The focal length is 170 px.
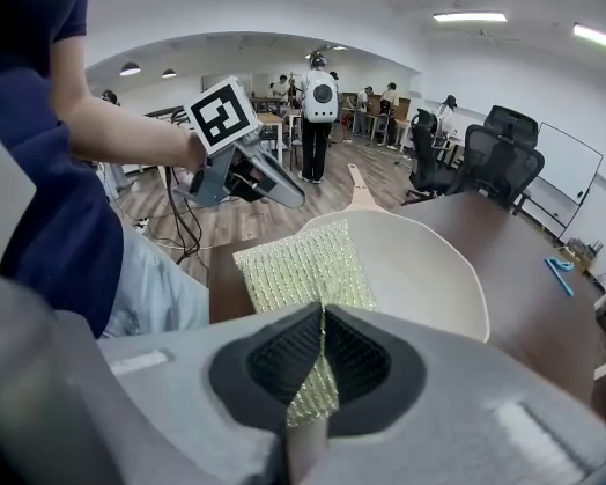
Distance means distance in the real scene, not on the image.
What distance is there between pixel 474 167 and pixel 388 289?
1.28 m

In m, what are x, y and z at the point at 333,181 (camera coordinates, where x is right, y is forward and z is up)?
(0.441, 2.403, 0.889)

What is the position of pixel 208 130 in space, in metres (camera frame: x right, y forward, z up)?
(-0.109, 0.161, 0.122)

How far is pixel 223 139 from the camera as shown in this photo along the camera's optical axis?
16.9cm

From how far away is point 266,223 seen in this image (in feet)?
5.53

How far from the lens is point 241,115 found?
0.521 feet

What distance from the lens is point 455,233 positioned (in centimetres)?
42.6

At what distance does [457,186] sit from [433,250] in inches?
48.22

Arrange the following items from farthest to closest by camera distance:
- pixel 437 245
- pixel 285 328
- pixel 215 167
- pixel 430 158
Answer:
1. pixel 430 158
2. pixel 437 245
3. pixel 215 167
4. pixel 285 328

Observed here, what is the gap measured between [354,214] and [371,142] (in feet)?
16.39

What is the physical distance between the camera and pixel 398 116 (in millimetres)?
3702

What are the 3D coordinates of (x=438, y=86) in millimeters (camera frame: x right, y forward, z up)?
(3254, 2457, 3694)

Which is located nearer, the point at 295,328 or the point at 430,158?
the point at 295,328

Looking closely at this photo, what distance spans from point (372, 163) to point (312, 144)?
1.65 m

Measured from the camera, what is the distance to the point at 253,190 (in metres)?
0.24

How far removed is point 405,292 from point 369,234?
133mm

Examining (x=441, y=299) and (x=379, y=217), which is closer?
(x=441, y=299)

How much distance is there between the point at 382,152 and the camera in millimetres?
3716

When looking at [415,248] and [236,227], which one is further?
[236,227]

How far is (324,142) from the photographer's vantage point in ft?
6.57

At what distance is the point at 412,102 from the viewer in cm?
332.8

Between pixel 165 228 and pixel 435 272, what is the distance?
211.1 centimetres

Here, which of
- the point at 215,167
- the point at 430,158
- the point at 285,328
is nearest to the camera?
the point at 285,328
